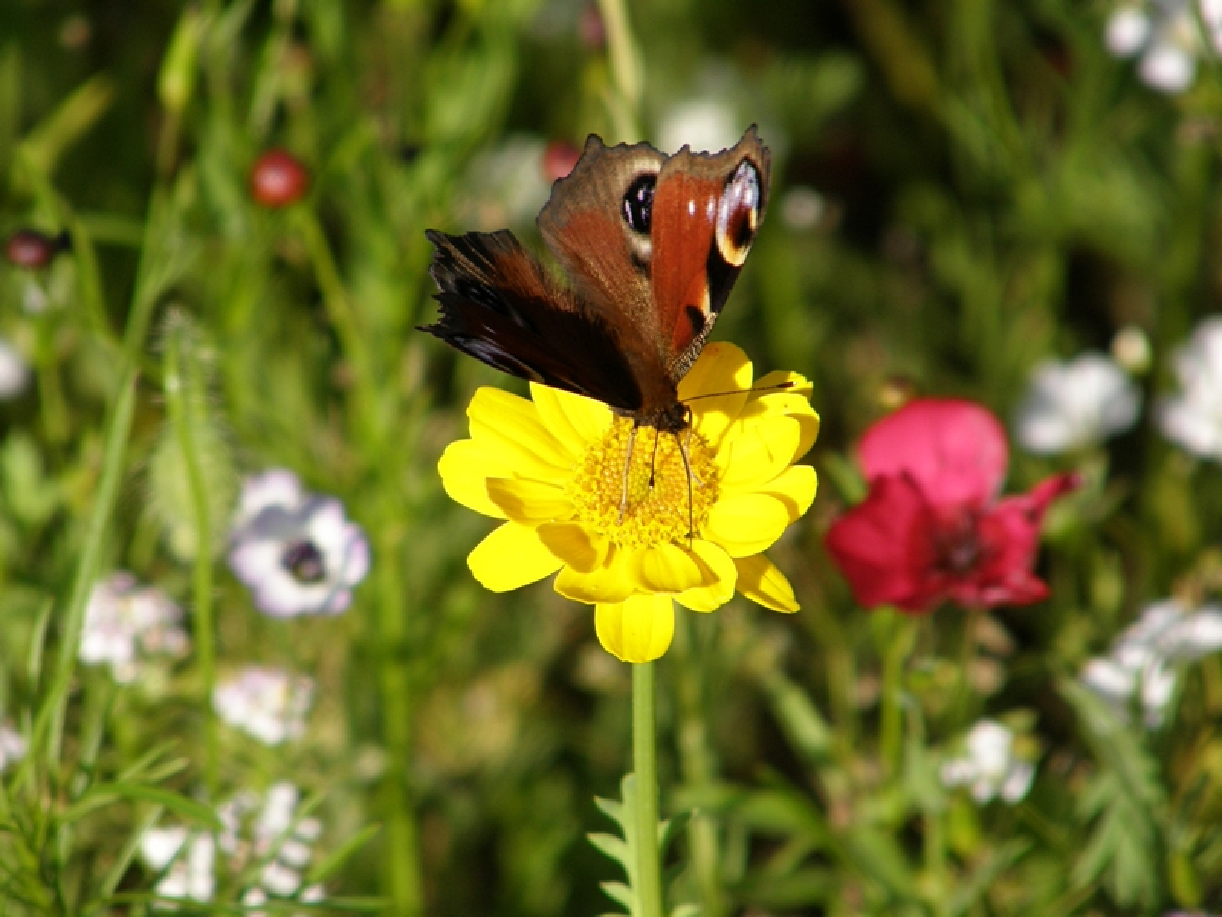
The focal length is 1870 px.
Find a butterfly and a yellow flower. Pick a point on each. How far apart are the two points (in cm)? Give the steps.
Butterfly: pixel (613, 275), depth ≈ 23.9 cm
Yellow flower: pixel (662, 506), depth ≈ 22.1 cm
Offset across the image ≈ 3.0 cm
Depth offset = 23.9 - 22.1 = 1.8 cm
Distance = √(offset across the image² + depth offset²) = √(3.0² + 1.8²) = 3.5 cm
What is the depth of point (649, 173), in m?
0.232
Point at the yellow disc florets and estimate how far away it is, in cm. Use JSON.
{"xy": [645, 486], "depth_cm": 22.4}
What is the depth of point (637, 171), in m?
0.232
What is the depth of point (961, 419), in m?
0.248
